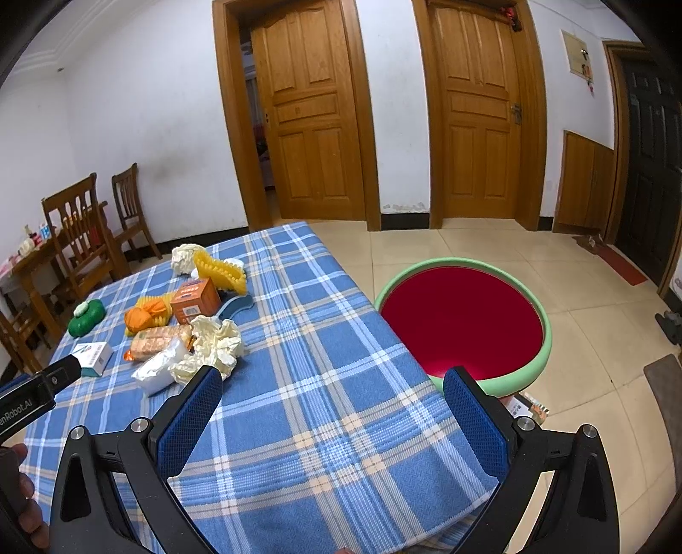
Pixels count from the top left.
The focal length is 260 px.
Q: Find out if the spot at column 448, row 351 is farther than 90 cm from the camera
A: No.
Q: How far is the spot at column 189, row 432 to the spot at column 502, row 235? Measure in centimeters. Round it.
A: ~206 cm.
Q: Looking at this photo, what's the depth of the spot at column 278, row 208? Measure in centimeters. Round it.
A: ~233 cm.
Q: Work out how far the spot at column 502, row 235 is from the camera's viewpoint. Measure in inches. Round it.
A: ~64 in.
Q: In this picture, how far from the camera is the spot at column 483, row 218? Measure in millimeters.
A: ~1902 mm.
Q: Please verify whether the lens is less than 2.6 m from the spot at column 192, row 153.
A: Yes.
